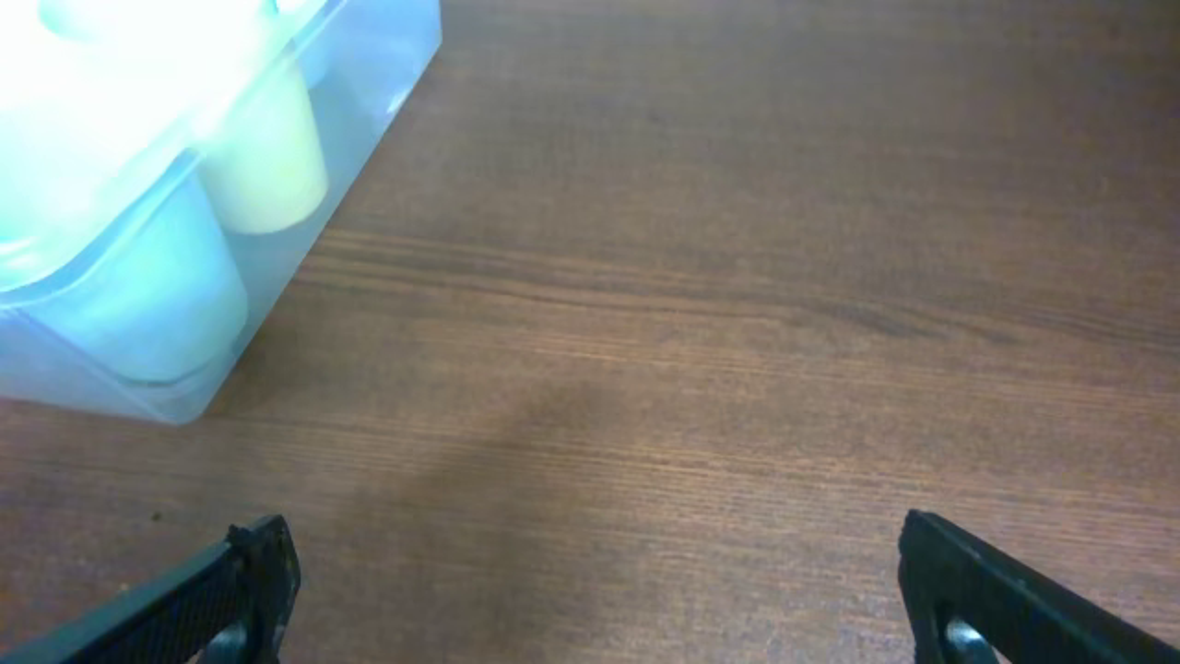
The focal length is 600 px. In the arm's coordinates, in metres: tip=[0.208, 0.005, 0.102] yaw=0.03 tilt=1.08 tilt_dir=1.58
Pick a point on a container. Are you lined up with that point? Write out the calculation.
Container: at (190, 139)
Where the gripper would land if it went straight down: (570, 661)
Error right in the image ≈ -0.123 m
Error up in the image ≈ 0.129 m
Image right, in the arm's axes = (cos(yaw), sin(yaw)) = (cos(0.03), sin(0.03)) = (1.000, 0.030)
Image up, in the arm's axes = (-sin(yaw), cos(yaw)) = (-0.030, 1.000)
Move = error right · image right + error up · image up = -0.123 · (1.000, 0.030) + 0.129 · (-0.030, 1.000) = (-0.127, 0.125) m
Target = tip + move = (0.208, 0.005) + (-0.127, 0.125) = (0.081, 0.130) m
Length of the move = √((-0.127)² + 0.125²) = 0.178 m
Lined up (within 0.02 m)? 0.178 ≥ 0.02, so no
